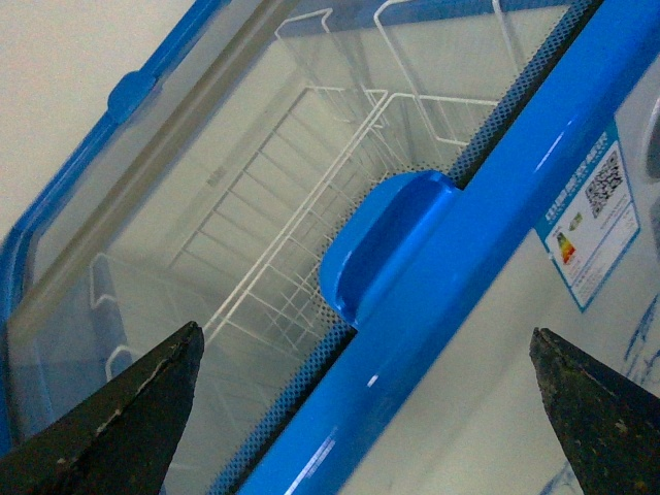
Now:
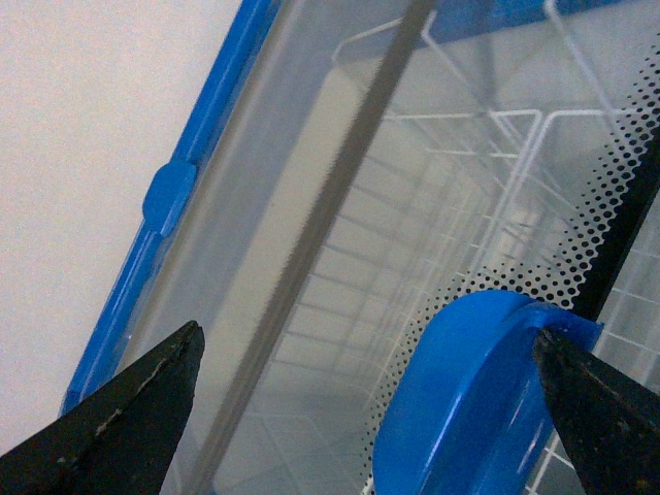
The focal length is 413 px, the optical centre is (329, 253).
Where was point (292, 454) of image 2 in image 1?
[182, 306]
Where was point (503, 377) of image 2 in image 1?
moved
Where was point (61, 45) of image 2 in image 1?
out of view
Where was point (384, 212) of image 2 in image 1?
[295, 160]
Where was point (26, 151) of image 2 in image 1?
[23, 32]
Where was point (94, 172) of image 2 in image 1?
[74, 65]
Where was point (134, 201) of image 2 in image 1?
[101, 97]
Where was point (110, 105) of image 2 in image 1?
[99, 18]
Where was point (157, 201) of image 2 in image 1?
[120, 98]
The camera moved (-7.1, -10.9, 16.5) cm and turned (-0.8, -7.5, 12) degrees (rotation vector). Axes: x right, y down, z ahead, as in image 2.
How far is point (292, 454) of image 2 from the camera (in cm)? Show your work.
Same point in image 1: (182, 306)
Lens distortion: small
Without the rotation = (182, 306) rotated by (0.8, 7.5, -12) degrees = (253, 321)
Disparity in y = 321 − 454 = -133 px
Pixels from centre = 321 − 253 = 68 px
Depth = (focal length × move down − pixels from centre × move ahead) / disparity = (413 × (-10.9) − 68 × 16.5) / (-133) = (-4501.7 − 1122) / (-133) = -5623.7 / (-133) = 42.3 cm
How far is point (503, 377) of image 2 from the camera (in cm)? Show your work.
Same point in image 1: it moved, so can't triangulate
Estimated depth ≈ 10.2 cm
